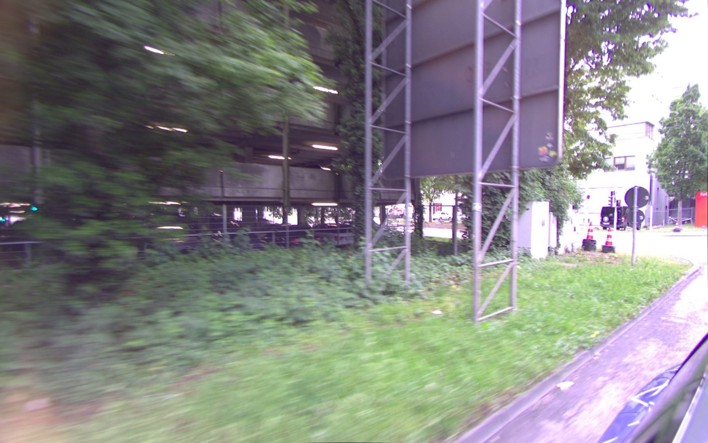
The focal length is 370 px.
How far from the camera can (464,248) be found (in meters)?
11.1

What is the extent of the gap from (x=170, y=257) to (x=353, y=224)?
19.4 ft

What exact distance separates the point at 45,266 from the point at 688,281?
11875 millimetres

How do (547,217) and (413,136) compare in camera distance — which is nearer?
(413,136)

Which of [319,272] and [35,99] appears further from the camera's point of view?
[319,272]

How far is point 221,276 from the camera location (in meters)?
7.91

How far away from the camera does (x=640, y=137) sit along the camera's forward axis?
45.6m

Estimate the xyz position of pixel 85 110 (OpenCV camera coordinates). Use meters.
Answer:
(-2.73, -1.06, 3.79)

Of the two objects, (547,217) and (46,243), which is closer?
(46,243)

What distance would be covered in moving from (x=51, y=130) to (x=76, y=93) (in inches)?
20.2

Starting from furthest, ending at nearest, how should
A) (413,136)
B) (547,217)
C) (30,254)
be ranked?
(547,217) → (413,136) → (30,254)

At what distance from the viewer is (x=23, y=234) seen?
11.7 ft

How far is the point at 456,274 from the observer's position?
7.92 metres

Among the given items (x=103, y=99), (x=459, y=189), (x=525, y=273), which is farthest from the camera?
(x=459, y=189)

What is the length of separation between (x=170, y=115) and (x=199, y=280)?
492 centimetres

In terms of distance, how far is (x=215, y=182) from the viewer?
12.8 meters

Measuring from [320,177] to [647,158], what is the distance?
159ft

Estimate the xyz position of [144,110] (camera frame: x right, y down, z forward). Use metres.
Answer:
(-2.34, -1.18, 4.19)

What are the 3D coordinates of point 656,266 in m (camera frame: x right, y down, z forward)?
(7.79, 1.21, 9.26)

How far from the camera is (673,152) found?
35818mm

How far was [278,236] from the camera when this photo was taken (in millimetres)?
14539

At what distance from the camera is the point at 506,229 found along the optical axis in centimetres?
1051

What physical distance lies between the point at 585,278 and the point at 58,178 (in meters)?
8.36
